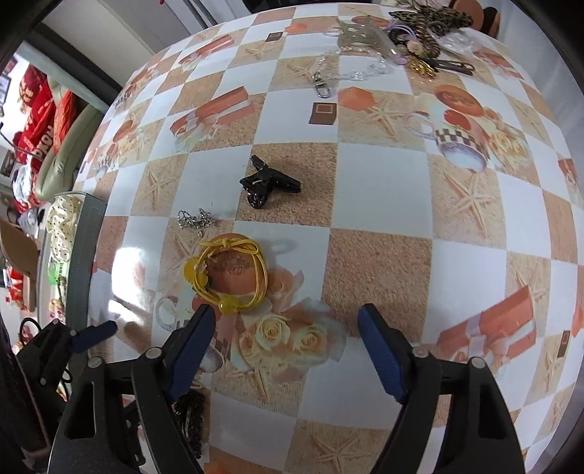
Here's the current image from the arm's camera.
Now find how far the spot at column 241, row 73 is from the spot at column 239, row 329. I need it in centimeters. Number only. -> 25.2
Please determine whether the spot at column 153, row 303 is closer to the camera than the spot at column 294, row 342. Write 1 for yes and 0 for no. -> 0
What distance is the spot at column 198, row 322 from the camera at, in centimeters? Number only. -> 9.4
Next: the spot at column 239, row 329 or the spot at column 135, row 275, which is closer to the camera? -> spot at column 239, row 329
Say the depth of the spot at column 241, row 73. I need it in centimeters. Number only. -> 18.9
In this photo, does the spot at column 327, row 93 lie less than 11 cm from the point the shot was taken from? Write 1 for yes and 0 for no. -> 0
